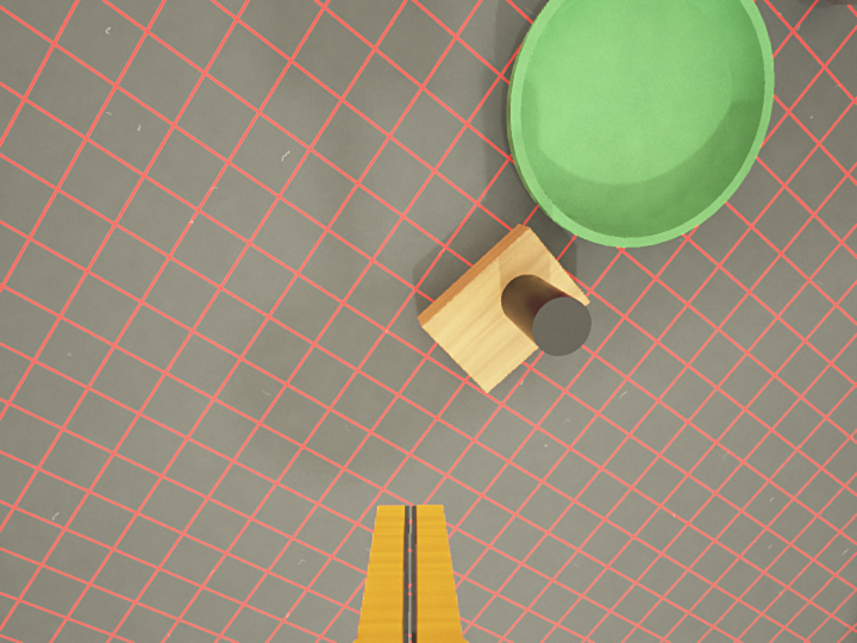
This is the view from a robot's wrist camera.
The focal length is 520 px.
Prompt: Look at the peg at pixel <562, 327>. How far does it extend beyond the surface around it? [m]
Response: 0.040

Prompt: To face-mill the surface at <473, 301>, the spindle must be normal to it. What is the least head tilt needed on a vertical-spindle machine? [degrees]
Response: 0

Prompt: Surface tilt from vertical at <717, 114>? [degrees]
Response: 90

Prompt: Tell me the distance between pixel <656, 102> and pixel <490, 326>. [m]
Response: 0.115

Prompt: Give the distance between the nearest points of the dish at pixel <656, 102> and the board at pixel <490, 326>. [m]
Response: 0.009

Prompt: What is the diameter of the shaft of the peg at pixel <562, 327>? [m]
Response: 0.022

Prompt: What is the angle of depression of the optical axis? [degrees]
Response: 72

